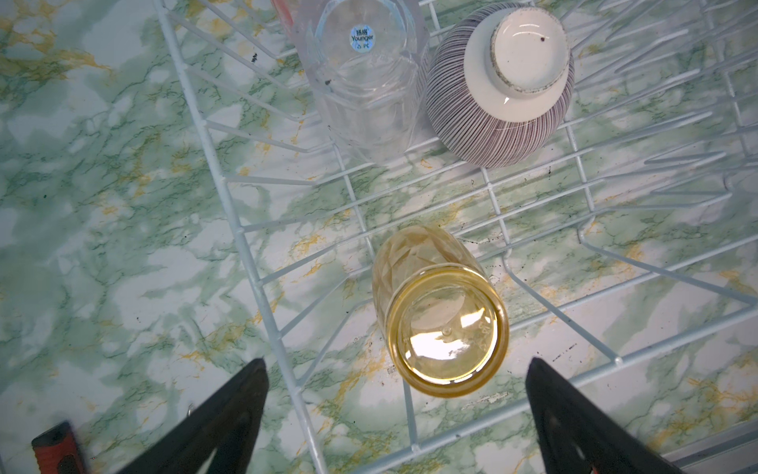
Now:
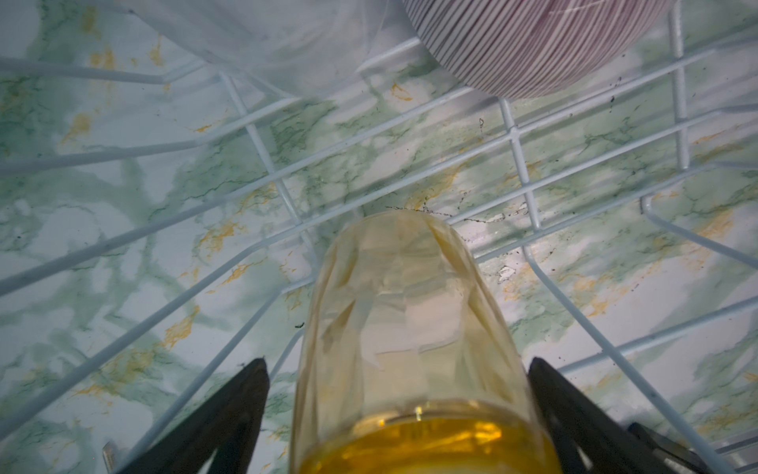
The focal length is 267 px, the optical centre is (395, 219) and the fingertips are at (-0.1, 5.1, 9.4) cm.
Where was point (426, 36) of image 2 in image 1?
[442, 136]
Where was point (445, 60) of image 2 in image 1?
[451, 147]
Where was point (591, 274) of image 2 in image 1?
[552, 285]
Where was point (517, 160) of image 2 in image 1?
[492, 202]
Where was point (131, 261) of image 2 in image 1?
[248, 256]
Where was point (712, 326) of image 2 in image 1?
[649, 333]
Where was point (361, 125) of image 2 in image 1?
[402, 180]
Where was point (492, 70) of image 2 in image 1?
[475, 152]
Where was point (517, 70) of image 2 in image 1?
[487, 152]
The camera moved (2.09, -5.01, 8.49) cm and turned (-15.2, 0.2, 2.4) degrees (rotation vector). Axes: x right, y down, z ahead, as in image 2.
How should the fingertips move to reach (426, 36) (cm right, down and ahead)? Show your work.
In image 1: (442, 136)
Lens distortion: small
With the camera's turn undone = (442, 136) rotated by (15.2, -0.2, -2.4) degrees = (442, 47)
Shift in x = 442 - 426 = 16 px
Pixels from centre = 442 - 395 = 47 px
Depth = (focal length * move right - pixels from centre * move ahead) / shift = (267 * 2.09 - 47 * 8.49) / 16 = (558.03 - 399.03) / 16 = 159 / 16 = 9.9 cm
Right of the camera: about 1.1 cm
Down from the camera: about -6.4 cm
Offset = (right, down, depth) - fingertips = (1.1, -6.4, 9.9) - (-0.1, 5.1, 9.4) = (1.2, -11.5, 0.5) cm
Between the fingers? no
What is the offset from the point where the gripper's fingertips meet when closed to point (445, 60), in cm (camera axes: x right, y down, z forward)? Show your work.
In image 1: (451, 147)
Lens distortion: small
With the camera's turn undone = (451, 147) rotated by (15.2, -0.2, -2.4) degrees = (452, 60)
Shift in x = 452 - 445 = 7 px, too small to triangulate
Estimated depth: about 10.7 cm
Right of the camera: about 2.0 cm
Down from the camera: about -6.0 cm
Offset = (right, down, depth) - fingertips = (2.0, -6.0, 10.7) - (-0.1, 5.1, 9.4) = (2.1, -11.1, 1.3) cm
Between the fingers? no
